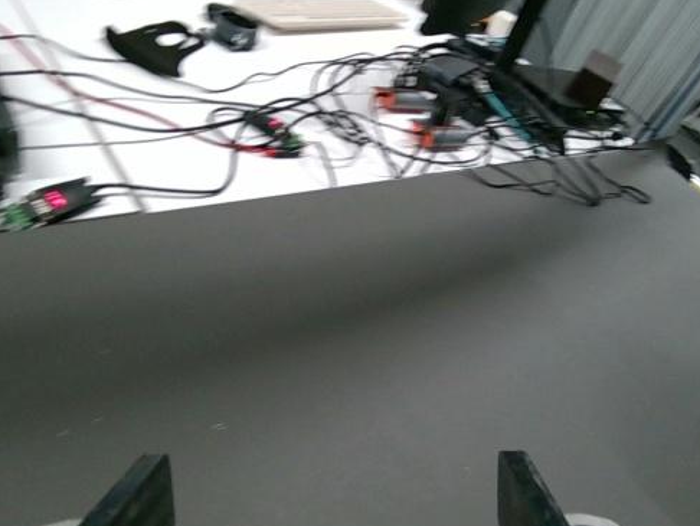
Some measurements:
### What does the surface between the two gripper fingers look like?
It is a plain, dark grey surface.

### Work out how far the surface at (360, 100) is from the camera's viewpoint.
Its depth is about 95.1 centimeters.

### How far away does the surface at (319, 454) sit from the point where this was shot?
Somewhere near 44.2 centimeters.

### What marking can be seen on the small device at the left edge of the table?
It has glowing pinkish-red digits on a small display.

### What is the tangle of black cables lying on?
The tangle of black cables is lying on a white tabletop.

### nearer the camera? the surface at (624, 216) or the surface at (94, 193)
The surface at (94, 193) sits closer.

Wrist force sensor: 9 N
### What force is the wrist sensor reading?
9 N

### So how far away from us is the keyboard near (316, 15) in this picture?
Roughly 113.5 centimeters from the viewpoint.

